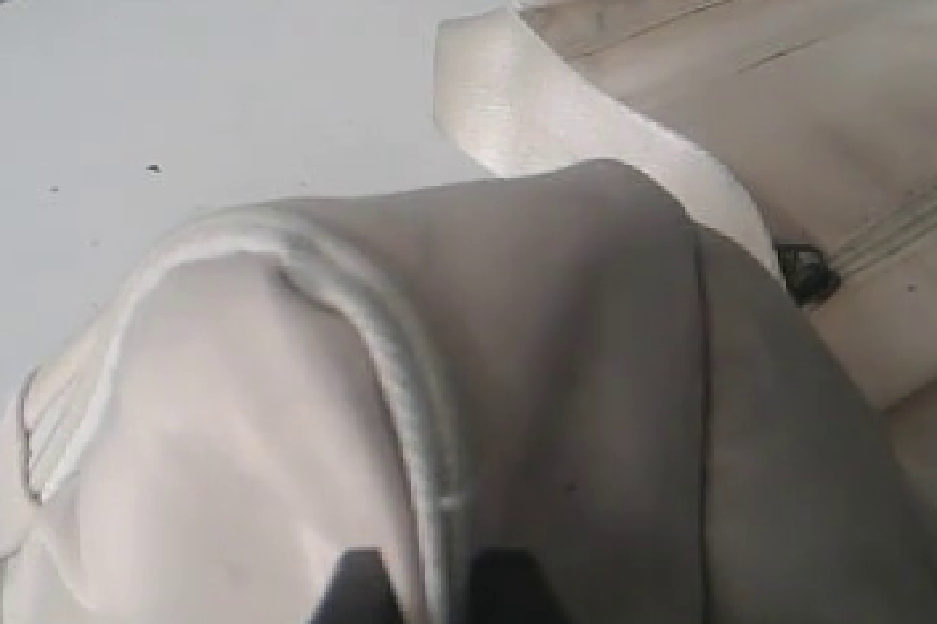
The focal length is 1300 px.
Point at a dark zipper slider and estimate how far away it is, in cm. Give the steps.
Pixel: (805, 261)
Endpoints: (786, 245), (824, 299)
Size in pixels = sqrt((824 - 786)^2 + (299 - 245)^2) = 66 px
True size ≈ 1.6 cm
Depth = focal length * true size / size in pixels = 1300 * 1.6 / 66 = 31.5 cm
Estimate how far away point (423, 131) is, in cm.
41.6
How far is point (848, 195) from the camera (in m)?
0.322
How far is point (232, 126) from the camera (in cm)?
43.5
